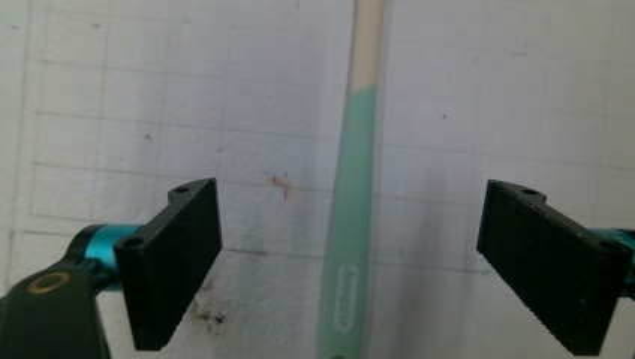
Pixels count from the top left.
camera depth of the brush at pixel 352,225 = 12.2cm
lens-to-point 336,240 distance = 12.2cm
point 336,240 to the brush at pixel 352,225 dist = 0.8cm
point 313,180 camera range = 12.3cm
